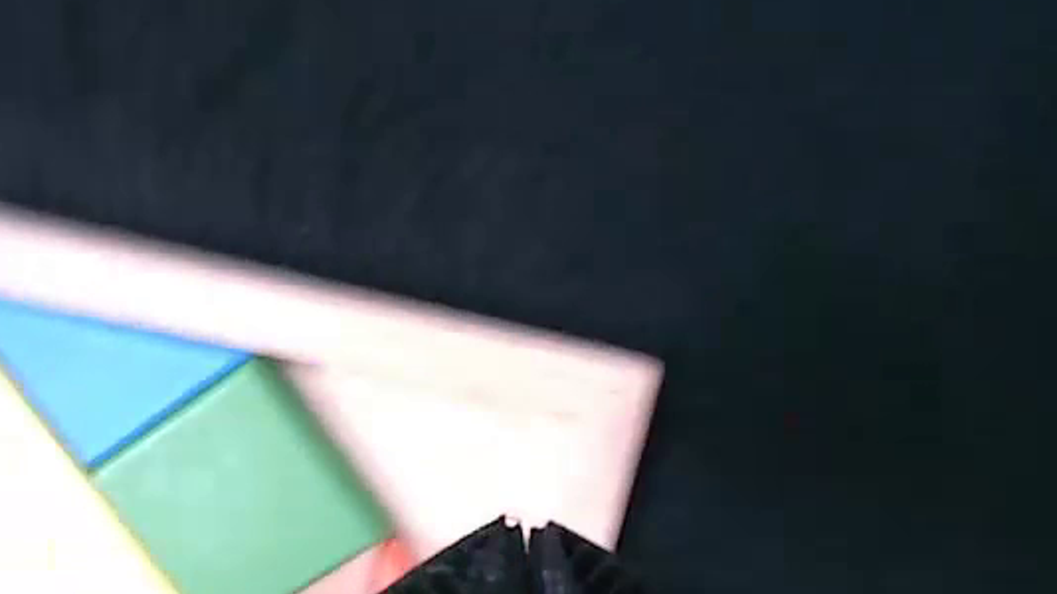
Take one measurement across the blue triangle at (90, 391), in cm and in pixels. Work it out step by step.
Real span: about 2.3 cm
Edge pixels: (76, 455), (106, 322)
Span in the image = sqrt((106 - 76)^2 + (455 - 322)^2) = 136 px
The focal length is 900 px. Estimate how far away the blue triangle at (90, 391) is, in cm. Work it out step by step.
Depth = focal length * real span / span in the image = 900 * 2.3 / 136 = 15.2 cm
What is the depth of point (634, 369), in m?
0.143
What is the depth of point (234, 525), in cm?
15.5
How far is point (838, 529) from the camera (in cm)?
15.5
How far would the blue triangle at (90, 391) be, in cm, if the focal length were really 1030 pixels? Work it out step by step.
Depth = focal length * real span / span in the image = 1030 * 2.3 / 136 = 17.4 cm
